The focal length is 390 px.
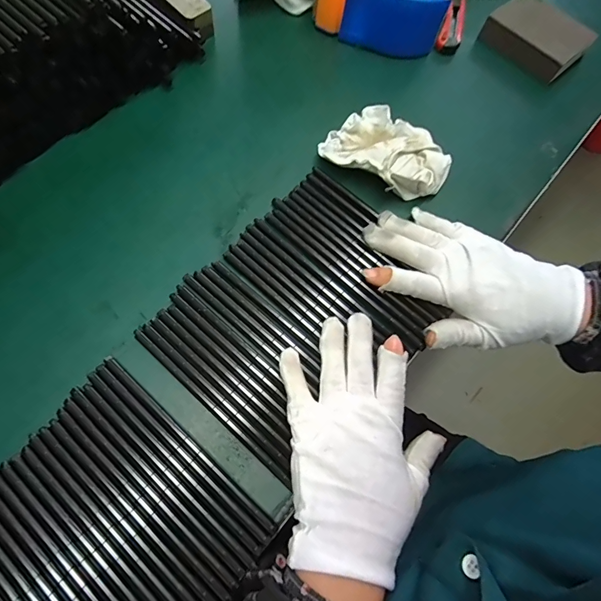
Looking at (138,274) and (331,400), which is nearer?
(331,400)

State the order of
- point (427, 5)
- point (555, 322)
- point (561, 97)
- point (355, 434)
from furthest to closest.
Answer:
point (561, 97) → point (427, 5) → point (555, 322) → point (355, 434)

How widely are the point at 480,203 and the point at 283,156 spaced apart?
0.21 metres

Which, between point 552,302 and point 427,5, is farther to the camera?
point 427,5

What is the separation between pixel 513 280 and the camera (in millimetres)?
307

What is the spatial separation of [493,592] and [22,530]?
11.21 inches

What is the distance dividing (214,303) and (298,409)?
0.11m

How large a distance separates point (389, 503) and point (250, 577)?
0.10 meters

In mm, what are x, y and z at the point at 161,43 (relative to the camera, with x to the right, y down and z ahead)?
(-135, -249, 364)

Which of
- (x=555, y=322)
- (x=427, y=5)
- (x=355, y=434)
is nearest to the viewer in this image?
(x=355, y=434)

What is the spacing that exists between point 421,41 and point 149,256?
0.37 metres

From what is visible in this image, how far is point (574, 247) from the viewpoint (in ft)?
4.44

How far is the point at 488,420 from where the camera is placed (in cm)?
108.6

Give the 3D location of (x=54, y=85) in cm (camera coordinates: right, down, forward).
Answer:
(-21.2, -18.5, 32.1)

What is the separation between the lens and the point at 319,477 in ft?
0.83

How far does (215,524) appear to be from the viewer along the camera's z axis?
0.27 meters

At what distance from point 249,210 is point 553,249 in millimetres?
1382

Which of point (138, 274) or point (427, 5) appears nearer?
point (138, 274)

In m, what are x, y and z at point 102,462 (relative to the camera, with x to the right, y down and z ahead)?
(-0.141, 0.114, 0.274)

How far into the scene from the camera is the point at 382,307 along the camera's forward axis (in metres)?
0.33

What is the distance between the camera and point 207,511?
0.874 feet

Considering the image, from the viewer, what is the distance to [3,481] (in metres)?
0.27

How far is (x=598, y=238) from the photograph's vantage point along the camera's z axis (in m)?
1.32
